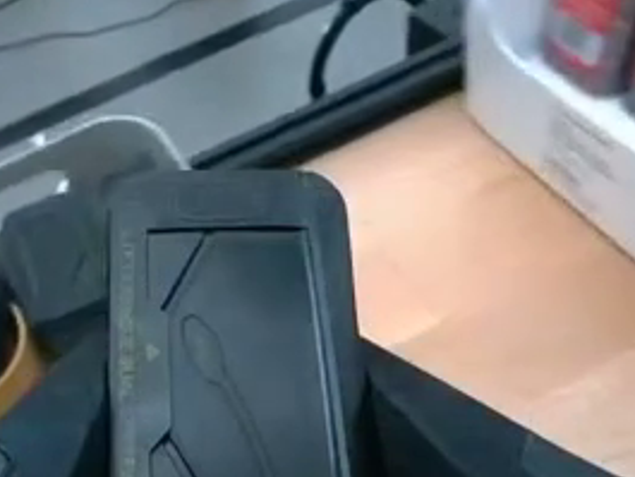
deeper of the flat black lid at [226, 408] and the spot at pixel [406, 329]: the spot at pixel [406, 329]
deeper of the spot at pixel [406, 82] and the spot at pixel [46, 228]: the spot at pixel [406, 82]
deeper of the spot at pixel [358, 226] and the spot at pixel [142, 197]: the spot at pixel [358, 226]
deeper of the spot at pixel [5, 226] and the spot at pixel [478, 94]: the spot at pixel [478, 94]
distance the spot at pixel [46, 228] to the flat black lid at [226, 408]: 21 cm
